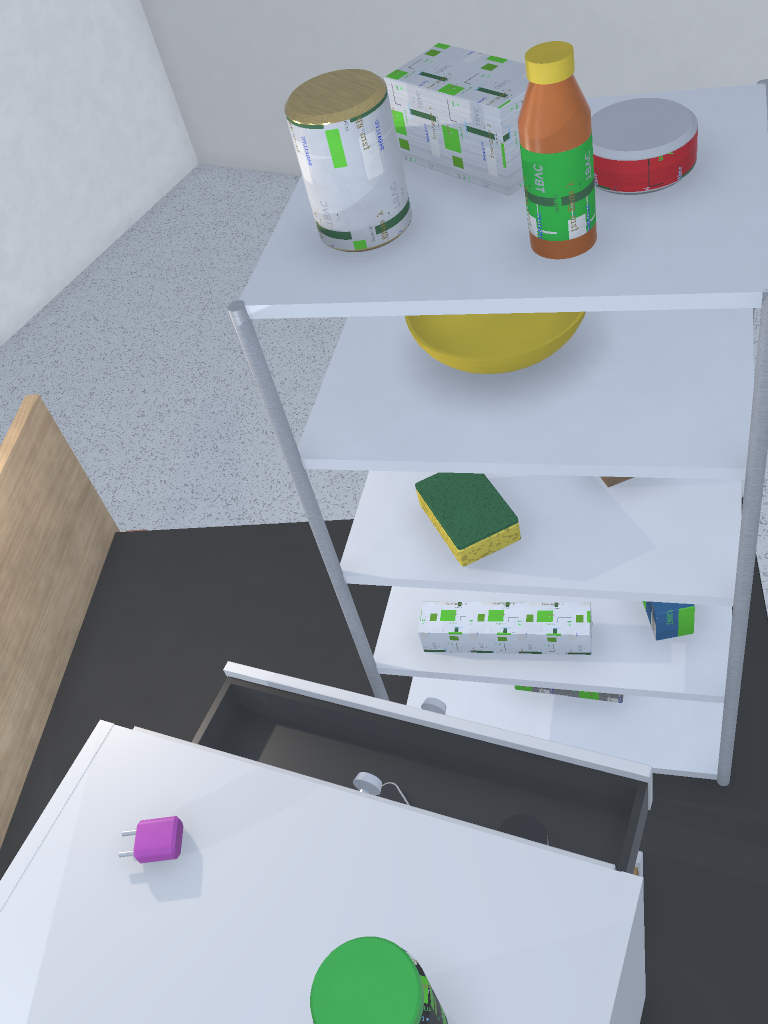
What depth does the camera see the box near (461, 115) at? Roughly is fine.
=> approximately 757 mm
How far off is the sponge near (468, 514) from the box near (461, 115)? Roughly is fine.
=> approximately 363 mm
What is the depth separation between pixel (706, 157) and pixel (358, 543), the farther of the two? Roughly is fine.
=> approximately 248 mm
whether the sponge near (468, 514) is farther from the viewer than the bottle near (557, 155)
(yes/no)
=> yes
camera to pixel (632, 57) distance pls
Roughly is fine.
=> approximately 2978 mm
